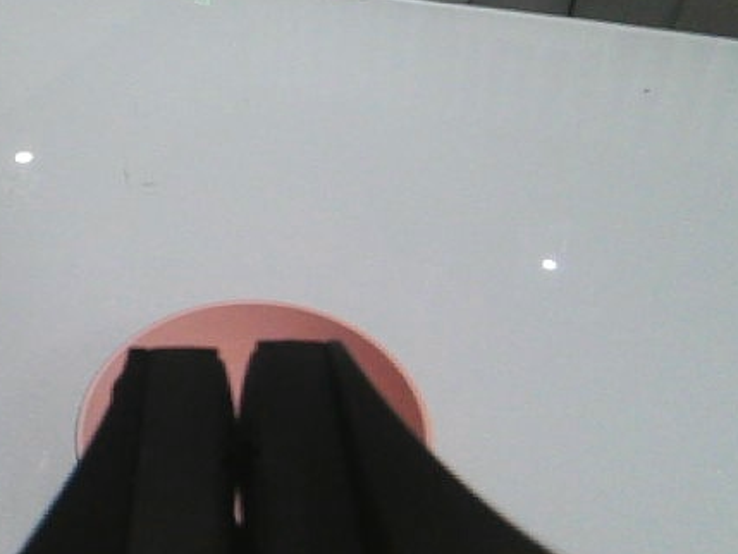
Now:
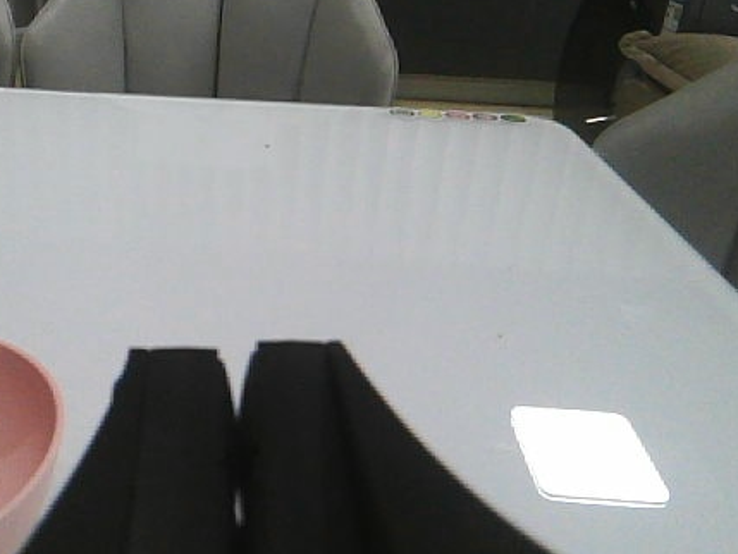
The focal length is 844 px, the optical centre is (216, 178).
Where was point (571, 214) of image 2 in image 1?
out of view
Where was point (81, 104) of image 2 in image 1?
[428, 16]
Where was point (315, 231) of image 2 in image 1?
[698, 216]
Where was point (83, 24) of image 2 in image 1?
out of view
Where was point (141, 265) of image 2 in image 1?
[490, 232]
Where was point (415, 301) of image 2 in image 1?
out of view
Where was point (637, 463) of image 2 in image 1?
out of view
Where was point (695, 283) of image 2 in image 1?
out of view
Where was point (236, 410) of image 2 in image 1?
on the gripper
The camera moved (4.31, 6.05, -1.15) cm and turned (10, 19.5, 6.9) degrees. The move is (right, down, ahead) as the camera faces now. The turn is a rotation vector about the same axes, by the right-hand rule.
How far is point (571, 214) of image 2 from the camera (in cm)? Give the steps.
Same point in image 1: out of view, so can't triangulate
Depth ≈ 65.5 cm
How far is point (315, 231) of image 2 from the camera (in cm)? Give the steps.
Same point in image 1: (698, 216)
Lens distortion: small
Without the rotation = (698, 216) rotated by (-10, -19.5, -6.9) degrees = (382, 317)
Disparity in y = 317 - 231 = 86 px
Pixels from centre = 317 - 178 = 139 px
Depth = (focal length * move down - pixels from centre * move ahead) / disparity = (844 * 6.05 - 139 * (-1.15)) / 86 = (5106.2 - (-159.85)) / 86 = 5266.05 / 86 = 61.2 cm
